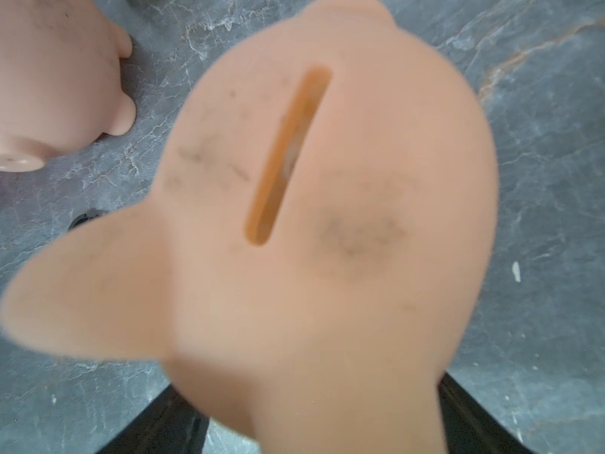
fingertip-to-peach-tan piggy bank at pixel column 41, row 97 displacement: 13.4cm left, 8.5cm up and 7.4cm forward
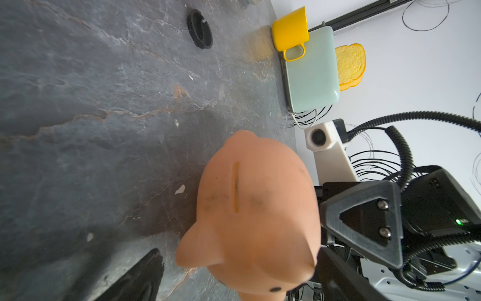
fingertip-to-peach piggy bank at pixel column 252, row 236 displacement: 0.8cm right, 0.5cm up and 0.2cm forward
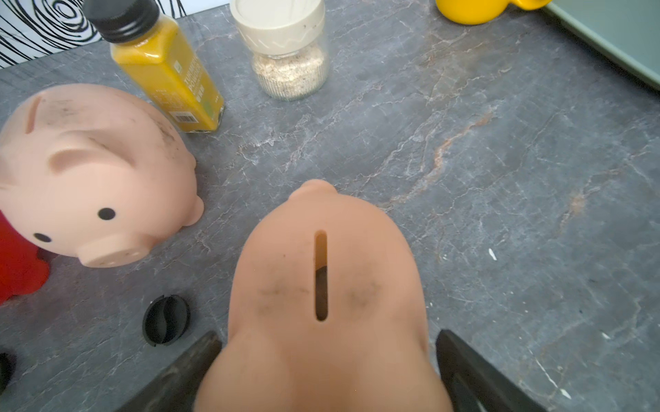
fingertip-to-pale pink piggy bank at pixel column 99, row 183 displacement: 12.7cm left, 4.1cm up and 5.8cm forward
